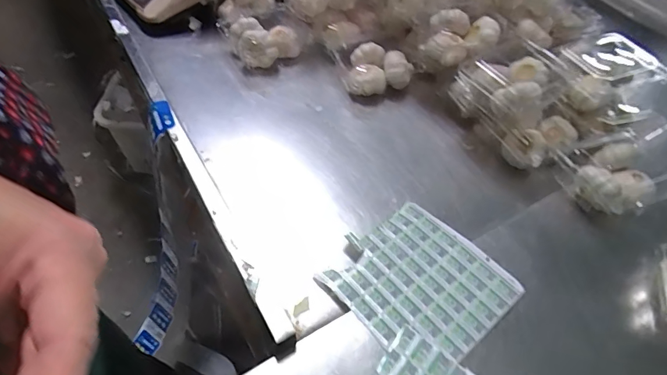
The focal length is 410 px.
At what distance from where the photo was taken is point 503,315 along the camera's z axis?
0.451 metres

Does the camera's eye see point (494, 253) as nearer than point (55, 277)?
No

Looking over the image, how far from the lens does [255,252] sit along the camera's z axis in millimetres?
455

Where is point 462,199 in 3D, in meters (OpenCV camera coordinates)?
(0.176, 0.016, 0.565)

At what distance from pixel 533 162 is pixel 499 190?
59 mm

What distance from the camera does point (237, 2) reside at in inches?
27.87

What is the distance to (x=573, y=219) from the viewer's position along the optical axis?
1.802ft

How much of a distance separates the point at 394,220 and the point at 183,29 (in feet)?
1.736

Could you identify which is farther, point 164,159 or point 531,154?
point 164,159

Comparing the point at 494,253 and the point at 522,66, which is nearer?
the point at 494,253

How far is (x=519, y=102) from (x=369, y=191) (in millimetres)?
224

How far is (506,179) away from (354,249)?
0.266 meters

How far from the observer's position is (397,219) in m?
0.527

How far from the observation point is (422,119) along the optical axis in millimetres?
661

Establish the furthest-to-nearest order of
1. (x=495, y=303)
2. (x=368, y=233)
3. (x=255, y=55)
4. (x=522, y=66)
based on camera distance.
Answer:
(x=255, y=55), (x=522, y=66), (x=368, y=233), (x=495, y=303)

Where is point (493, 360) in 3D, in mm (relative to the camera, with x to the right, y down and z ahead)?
(163, 176, 420)

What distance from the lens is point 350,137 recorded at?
0.623 meters

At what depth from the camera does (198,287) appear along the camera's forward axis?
3.930 feet

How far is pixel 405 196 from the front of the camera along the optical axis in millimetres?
557

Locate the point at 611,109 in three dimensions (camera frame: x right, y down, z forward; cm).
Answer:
(40.5, -11.4, 60.1)

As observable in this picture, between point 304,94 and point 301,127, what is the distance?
8.4 centimetres

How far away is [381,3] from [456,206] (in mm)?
377

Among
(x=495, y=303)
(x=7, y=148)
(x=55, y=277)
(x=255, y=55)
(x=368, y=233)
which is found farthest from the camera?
(x=255, y=55)
